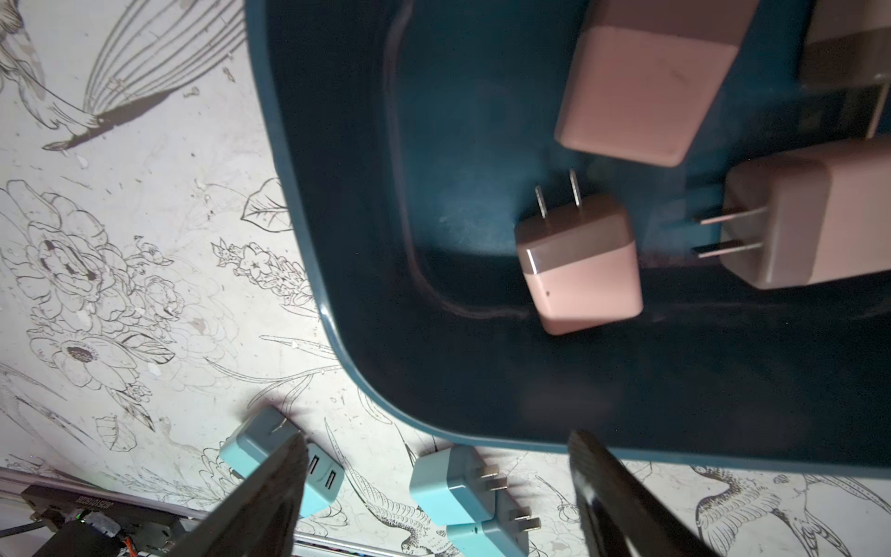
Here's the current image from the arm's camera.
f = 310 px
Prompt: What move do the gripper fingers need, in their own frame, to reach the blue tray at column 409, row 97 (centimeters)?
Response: 1.4 centimetres to the left, 9.1 centimetres up, 8.7 centimetres forward.

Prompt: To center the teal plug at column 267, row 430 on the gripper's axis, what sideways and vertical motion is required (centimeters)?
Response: 12.2 centimetres to the left, 10.2 centimetres down.

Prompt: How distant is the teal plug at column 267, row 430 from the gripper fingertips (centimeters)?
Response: 18.1 centimetres.

